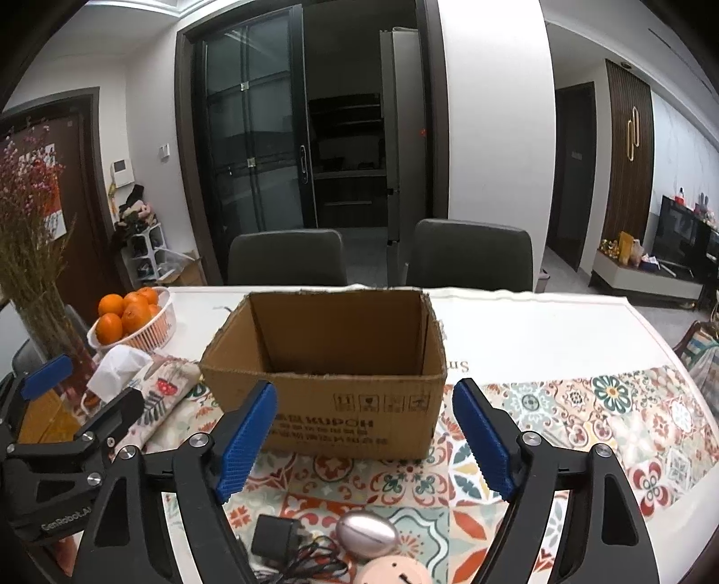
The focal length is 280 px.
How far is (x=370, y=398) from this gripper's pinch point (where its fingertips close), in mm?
98

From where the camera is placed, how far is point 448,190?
123.2 cm

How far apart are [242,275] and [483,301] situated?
25.65 inches

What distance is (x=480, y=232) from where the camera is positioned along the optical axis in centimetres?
73.3

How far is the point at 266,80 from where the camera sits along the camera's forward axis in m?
1.076

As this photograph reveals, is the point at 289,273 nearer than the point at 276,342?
No

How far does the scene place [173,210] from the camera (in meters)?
1.447

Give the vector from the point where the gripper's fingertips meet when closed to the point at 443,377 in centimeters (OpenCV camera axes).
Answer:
(6.2, 1.7, 7.8)

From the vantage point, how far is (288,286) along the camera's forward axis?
73.9 centimetres

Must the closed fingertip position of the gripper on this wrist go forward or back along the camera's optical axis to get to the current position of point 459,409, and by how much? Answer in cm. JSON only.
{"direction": "back", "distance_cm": 2.2}

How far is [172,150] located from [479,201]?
184.5 cm

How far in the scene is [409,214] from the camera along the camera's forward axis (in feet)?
5.109

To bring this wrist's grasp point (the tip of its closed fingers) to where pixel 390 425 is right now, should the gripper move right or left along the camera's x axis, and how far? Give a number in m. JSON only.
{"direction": "right", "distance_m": 0.024}

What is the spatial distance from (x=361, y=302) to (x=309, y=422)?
156mm

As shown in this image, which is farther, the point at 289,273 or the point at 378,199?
the point at 378,199

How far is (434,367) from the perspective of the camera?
258 mm

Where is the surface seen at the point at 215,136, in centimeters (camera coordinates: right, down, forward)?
(-90.4, -105.7, 127.3)

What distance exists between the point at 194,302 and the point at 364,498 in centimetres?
64.7

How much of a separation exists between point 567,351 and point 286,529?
524mm

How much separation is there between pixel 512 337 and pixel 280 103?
5.100 ft

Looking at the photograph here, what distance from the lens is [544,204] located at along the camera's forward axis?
117.1cm

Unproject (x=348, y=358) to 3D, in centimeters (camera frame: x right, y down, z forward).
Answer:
(-2.2, 6.9, 38.8)

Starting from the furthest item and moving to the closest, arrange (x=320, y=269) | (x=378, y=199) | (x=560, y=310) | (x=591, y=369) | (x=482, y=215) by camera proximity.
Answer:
1. (x=378, y=199)
2. (x=482, y=215)
3. (x=320, y=269)
4. (x=560, y=310)
5. (x=591, y=369)

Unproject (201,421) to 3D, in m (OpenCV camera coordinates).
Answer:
(-0.244, 0.168, 0.340)

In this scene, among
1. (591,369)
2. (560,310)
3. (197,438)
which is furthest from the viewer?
(560,310)

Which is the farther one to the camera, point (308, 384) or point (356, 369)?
point (356, 369)

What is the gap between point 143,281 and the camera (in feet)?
4.979
